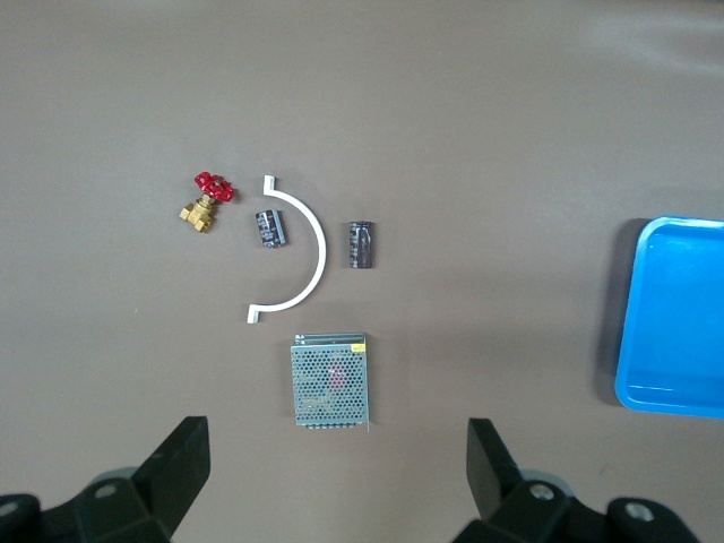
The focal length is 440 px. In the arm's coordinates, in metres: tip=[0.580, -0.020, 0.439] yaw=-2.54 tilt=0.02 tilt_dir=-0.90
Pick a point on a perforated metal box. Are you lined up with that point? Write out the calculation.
Perforated metal box: at (330, 381)
Spot straight below the gripper: (359, 300)
Gap right in the image ≈ -0.039 m
Gap up in the image ≈ -0.105 m
Image right, in the arm's axes = (cos(yaw), sin(yaw)) = (cos(-2.54), sin(-2.54)) = (-0.824, -0.566)
Image up, in the arm's axes = (-sin(yaw), cos(yaw)) = (0.566, -0.824)
Move = gap right × image right + gap up × image up = -0.039 × (-0.824, -0.566) + (-0.105) × (0.566, -0.824) = (-0.027, 0.109) m
New position = tip + move = (0.580, -0.020) + (-0.027, 0.109) = (0.553, 0.089) m
Length of the move = √((-0.027)² + 0.109²) = 0.112 m
Lined up (within 0.02 m)? 0.112 ≥ 0.02, so no
